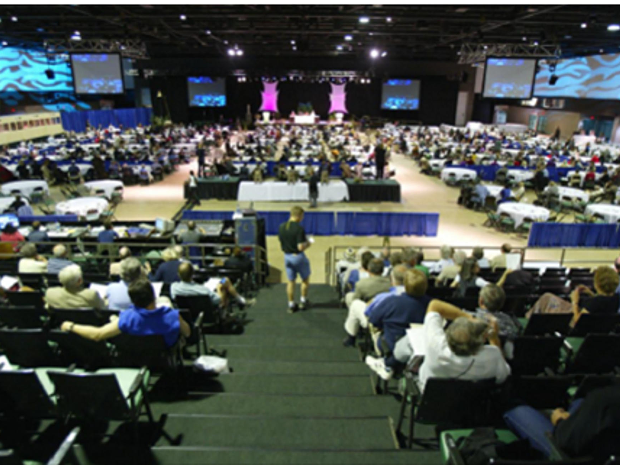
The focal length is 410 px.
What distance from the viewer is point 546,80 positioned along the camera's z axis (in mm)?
31516

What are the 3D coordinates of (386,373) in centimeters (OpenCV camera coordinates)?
(65, 119, 344)

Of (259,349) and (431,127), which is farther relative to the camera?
(431,127)

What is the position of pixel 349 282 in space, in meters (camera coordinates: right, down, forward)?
(0.54, 0.70, 5.61)

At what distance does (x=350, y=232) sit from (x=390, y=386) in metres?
7.97

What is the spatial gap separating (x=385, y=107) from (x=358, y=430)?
3783 centimetres

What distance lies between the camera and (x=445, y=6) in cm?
1438

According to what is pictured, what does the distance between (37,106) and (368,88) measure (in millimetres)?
27300

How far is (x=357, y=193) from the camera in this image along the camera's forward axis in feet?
48.3

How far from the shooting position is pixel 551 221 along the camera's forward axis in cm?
1252

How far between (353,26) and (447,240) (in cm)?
1438

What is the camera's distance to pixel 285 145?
23346mm

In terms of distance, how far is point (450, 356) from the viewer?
2617 mm

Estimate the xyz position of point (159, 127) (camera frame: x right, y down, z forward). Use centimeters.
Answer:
(-1132, -789, 3029)

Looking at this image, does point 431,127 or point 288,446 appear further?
point 431,127

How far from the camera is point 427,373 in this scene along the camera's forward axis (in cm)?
274

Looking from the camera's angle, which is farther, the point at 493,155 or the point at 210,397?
the point at 493,155

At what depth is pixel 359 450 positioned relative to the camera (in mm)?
2636

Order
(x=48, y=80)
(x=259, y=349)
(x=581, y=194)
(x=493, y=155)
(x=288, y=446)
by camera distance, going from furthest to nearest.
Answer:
(x=48, y=80), (x=493, y=155), (x=581, y=194), (x=259, y=349), (x=288, y=446)

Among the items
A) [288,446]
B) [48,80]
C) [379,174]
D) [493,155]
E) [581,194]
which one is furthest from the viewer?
[48,80]

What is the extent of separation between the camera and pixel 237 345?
4519mm

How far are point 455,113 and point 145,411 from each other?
4084 centimetres

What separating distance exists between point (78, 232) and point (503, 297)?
27.1 ft
